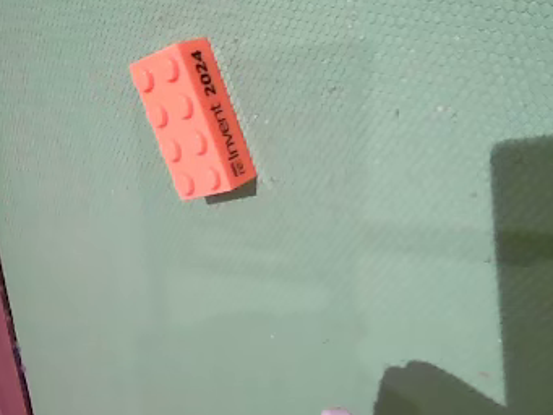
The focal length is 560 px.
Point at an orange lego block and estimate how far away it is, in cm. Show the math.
Pixel: (177, 80)
Endpoints: (166, 47), (218, 192)
Size in pixels = √((218 − 166)² + (192 − 47)²) = 154 px
True size ≈ 3.5 cm
Depth = focal length × true size ÷ size in pixels = 560 × 3.5 ÷ 154 = 12.7 cm
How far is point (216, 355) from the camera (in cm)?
17.4
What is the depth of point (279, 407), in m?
0.164
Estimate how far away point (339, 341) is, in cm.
14.3
